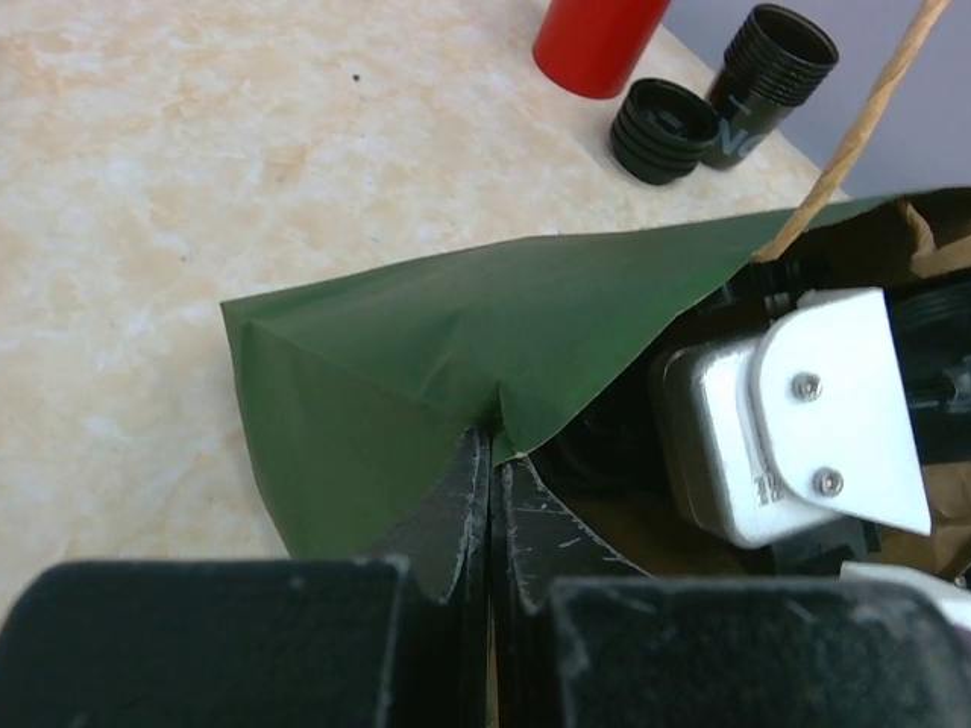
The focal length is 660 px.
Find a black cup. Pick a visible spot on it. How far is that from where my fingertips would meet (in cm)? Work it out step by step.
Where the fingertips would meet: at (491, 449), depth ~ 14.9 cm
Black cup: at (782, 53), depth ~ 55.0 cm
Ahead = object depth - fingertip depth = 55.0 - 14.9 = 40.1 cm
Right of the fingertips ~ 24.6 cm
Down from the fingertips ~ -28.2 cm
Distance = sqrt(ahead**2 + right**2 + down**2) = sqrt(40.1**2 + 24.6**2 + (-28.2)**2) = 54.8 cm
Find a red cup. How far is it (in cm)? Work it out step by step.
Pixel: (595, 34)
Edge pixels: (533, 49), (644, 49)
Apparent size = 644 - 533 = 111 px
True size ~ 10.9 cm
Distance = focal length * true size / apparent size = 660 * 10.9 / 111 = 64.8 cm
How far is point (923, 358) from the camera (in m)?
0.18
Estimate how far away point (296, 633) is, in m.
0.03
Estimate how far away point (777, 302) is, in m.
0.18
